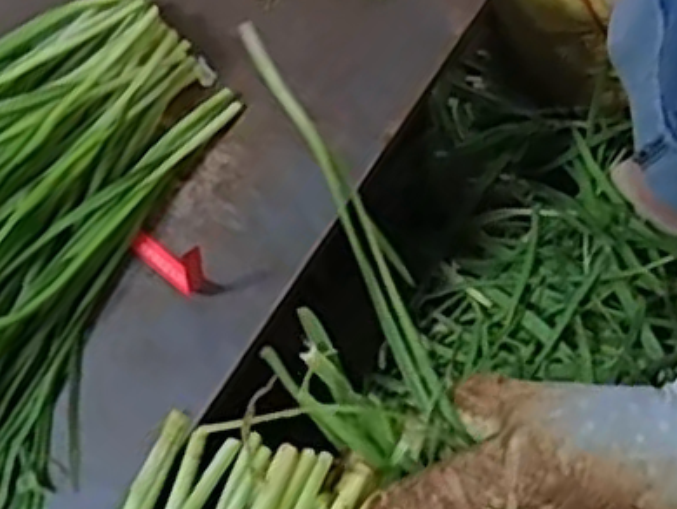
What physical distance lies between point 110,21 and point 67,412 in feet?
0.75

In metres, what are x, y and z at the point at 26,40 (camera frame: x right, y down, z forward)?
(-0.188, -0.132, 0.633)

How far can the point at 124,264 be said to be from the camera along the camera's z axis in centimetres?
62.6

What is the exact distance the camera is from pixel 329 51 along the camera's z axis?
66.6 cm

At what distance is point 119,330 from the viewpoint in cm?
61.9

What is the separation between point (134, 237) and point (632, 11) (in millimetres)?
397

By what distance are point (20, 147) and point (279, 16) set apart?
188 mm

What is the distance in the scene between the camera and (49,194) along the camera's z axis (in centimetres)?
60.4

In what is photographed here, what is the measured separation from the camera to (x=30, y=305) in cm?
59.3

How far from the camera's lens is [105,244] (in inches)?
24.41

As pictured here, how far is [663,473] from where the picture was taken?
332mm

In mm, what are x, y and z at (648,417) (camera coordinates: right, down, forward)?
(107, 56, 337)

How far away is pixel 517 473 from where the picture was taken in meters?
0.33

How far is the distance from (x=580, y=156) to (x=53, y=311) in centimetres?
44.1

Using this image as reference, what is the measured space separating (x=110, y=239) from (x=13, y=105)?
0.311 feet

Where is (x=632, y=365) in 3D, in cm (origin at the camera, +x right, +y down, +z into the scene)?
(21.4, 8.1, 70.7)

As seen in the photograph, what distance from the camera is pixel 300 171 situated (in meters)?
0.63
